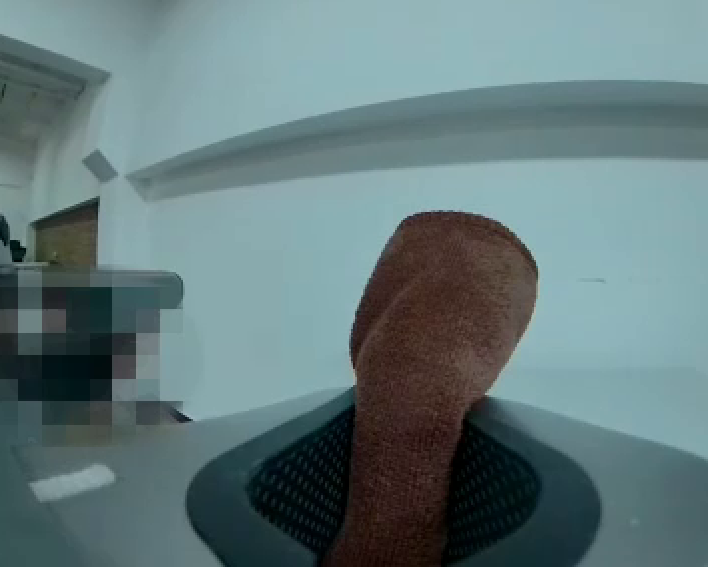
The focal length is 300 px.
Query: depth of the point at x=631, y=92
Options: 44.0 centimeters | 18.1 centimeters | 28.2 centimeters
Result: 44.0 centimeters
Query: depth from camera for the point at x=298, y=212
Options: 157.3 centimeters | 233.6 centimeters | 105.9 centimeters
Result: 105.9 centimeters
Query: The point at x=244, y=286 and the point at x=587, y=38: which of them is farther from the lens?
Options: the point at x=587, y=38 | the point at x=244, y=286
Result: the point at x=244, y=286
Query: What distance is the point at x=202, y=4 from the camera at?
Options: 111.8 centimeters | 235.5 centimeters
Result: 111.8 centimeters
